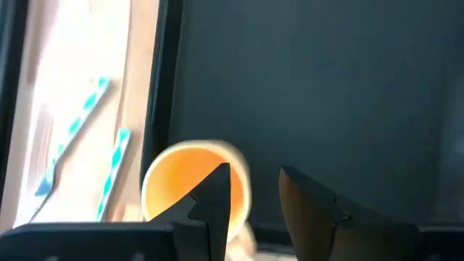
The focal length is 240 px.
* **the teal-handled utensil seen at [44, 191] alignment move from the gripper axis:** Left: 25 cm and down: 11 cm.
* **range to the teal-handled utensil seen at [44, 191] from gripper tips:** 31 cm.
